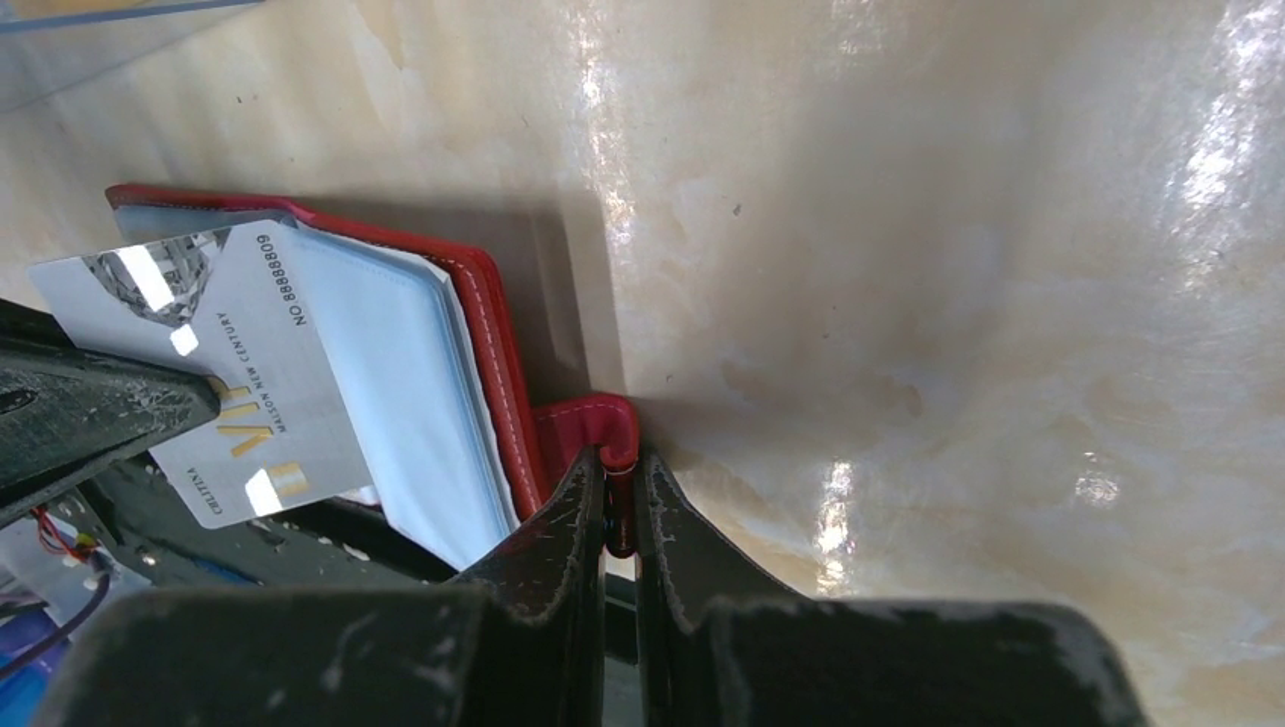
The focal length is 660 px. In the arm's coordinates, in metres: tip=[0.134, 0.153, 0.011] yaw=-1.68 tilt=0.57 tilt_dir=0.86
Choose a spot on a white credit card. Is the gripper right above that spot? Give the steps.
White credit card: at (190, 303)
Spot straight below the gripper: (630, 452)
Offset right in the image ≈ -0.106 m
Offset up in the image ≈ 0.025 m
Image right, in the arm's axes = (cos(yaw), sin(yaw)) = (cos(-1.68), sin(-1.68)) = (-0.109, -0.994)
Image up, in the arm's axes = (-sin(yaw), cos(yaw)) = (0.994, -0.109)
Move = offset right × image right + offset up × image up = -0.106 × (-0.109, -0.994) + 0.025 × (0.994, -0.109) = (0.036, 0.103) m
Target = tip + move = (0.134, 0.153) + (0.036, 0.103) = (0.170, 0.256) m
Length of the move = √(0.036² + 0.103²) = 0.109 m
Lined up (within 0.02 m)? 0.109 ≥ 0.02, so no
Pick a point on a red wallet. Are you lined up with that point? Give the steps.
Red wallet: at (541, 435)
Spot straight below the gripper: (630, 452)
Offset right in the image ≈ -0.016 m
Offset up in the image ≈ 0.007 m
Image right, in the arm's axes = (cos(yaw), sin(yaw)) = (cos(-1.68), sin(-1.68)) = (-0.109, -0.994)
Image up, in the arm's axes = (-sin(yaw), cos(yaw)) = (0.994, -0.109)
Move = offset right × image right + offset up × image up = -0.016 × (-0.109, -0.994) + 0.007 × (0.994, -0.109) = (0.009, 0.015) m
Target = tip + move = (0.134, 0.153) + (0.009, 0.015) = (0.143, 0.168) m
Length of the move = √(0.009² + 0.015²) = 0.017 m
Lined up (within 0.02 m)? 0.017 < 0.02, so yes
